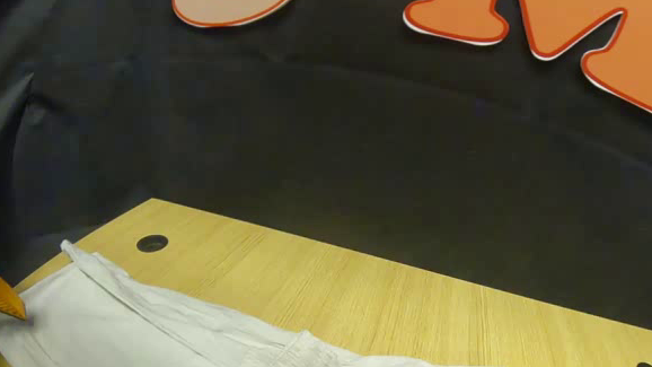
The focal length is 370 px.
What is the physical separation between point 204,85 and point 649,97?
24.72 inches

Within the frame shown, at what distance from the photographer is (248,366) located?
301 mm

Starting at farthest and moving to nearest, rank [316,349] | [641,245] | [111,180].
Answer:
[111,180]
[641,245]
[316,349]

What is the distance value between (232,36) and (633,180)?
607 mm

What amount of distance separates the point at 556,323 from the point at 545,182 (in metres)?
0.272

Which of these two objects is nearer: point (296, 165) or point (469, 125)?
point (469, 125)

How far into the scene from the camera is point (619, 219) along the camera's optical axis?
1.265ft

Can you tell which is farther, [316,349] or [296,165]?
[296,165]

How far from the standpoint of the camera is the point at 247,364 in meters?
0.304

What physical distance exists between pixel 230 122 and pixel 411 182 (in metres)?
0.308

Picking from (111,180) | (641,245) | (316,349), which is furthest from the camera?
(111,180)

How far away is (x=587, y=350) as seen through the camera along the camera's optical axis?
0.387 m

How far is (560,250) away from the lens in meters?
0.451

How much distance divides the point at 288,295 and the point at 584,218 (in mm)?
444

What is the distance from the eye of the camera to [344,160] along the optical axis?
1.755ft

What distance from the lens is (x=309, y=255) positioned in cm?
59.7

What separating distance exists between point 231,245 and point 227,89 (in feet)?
0.961

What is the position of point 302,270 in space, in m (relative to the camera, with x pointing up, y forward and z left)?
(-0.152, 0.554, 0.038)

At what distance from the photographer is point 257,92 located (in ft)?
1.749

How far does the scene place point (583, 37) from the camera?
316 mm

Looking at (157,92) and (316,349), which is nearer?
(316,349)

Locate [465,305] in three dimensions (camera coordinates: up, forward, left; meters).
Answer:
(-0.207, 0.492, -0.211)

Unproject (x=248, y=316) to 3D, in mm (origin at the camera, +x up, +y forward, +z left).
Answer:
(-172, 399, 98)
